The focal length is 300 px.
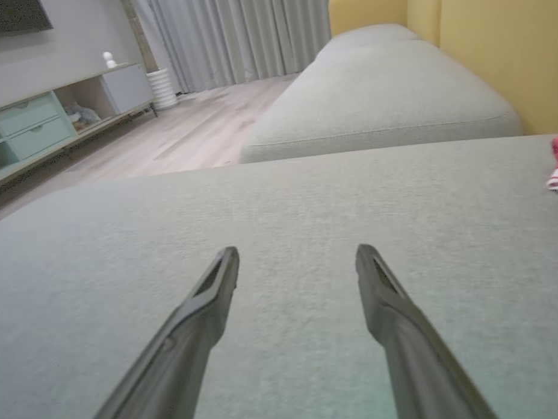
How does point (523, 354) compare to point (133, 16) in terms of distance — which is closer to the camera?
point (523, 354)

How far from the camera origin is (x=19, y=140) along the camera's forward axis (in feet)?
5.987

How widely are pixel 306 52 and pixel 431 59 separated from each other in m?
2.819

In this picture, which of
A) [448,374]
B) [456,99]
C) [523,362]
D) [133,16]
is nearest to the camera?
[448,374]

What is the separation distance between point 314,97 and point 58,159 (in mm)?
2434

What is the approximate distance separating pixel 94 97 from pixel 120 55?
75.5 cm

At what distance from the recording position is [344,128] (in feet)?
1.872

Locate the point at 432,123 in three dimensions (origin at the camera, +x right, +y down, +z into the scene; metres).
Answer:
(0.269, -0.150, 0.517)

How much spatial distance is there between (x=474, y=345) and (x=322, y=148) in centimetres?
47.5

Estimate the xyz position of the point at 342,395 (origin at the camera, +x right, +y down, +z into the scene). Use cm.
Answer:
(3.1, 9.0, 13.6)

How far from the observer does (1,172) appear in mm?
1749

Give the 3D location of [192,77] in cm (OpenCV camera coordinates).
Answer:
(-106.5, -162.1, 380.9)

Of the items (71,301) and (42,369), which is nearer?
(42,369)

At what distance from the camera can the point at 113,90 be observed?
2.499 metres

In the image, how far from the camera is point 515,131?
496 millimetres

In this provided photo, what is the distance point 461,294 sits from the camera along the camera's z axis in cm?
16.2

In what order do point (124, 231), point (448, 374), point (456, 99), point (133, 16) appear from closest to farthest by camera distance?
point (448, 374), point (124, 231), point (456, 99), point (133, 16)

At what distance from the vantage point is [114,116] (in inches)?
100.60

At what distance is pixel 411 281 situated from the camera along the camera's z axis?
0.177 metres

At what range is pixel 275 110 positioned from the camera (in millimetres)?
758

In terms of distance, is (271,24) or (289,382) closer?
(289,382)

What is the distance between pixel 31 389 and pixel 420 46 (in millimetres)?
1325
